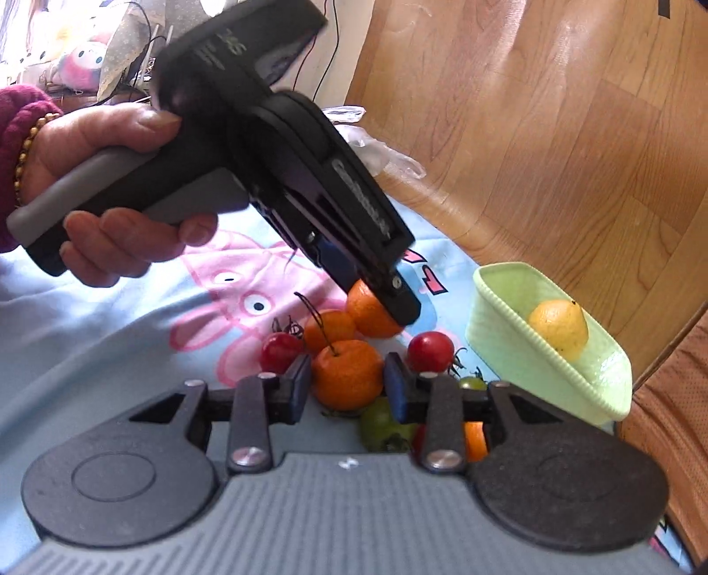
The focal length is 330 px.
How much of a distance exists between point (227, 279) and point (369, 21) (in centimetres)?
66.5

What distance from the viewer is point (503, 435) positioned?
0.204ft

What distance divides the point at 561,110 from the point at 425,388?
0.42 meters

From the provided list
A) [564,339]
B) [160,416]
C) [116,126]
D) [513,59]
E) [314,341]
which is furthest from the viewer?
[513,59]

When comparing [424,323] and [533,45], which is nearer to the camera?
[424,323]

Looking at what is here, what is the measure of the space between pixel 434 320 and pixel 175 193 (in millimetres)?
213

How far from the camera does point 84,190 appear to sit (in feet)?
0.35

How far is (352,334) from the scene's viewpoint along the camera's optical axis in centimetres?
18.6

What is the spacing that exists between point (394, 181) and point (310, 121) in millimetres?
439

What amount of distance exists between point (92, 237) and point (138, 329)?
0.226 feet

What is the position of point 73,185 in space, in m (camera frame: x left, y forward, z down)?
(0.118, 0.103, -0.043)

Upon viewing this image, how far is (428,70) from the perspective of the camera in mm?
473

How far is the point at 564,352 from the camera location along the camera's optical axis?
0.796ft

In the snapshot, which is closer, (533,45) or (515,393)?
(515,393)

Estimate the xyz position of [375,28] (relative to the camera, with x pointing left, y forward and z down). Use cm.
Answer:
(-6.2, 53.4, -53.0)

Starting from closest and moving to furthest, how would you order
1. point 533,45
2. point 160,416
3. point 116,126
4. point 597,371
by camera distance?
point 160,416 → point 116,126 → point 597,371 → point 533,45

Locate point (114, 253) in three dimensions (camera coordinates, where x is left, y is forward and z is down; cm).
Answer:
(10.2, 12.0, -1.3)

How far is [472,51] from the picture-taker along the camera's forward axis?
0.40 metres

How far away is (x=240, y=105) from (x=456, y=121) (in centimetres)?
45.2

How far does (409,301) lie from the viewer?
170 millimetres

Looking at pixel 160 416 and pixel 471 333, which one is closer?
pixel 160 416

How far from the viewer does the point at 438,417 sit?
72 mm

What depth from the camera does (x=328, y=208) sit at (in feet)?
0.42
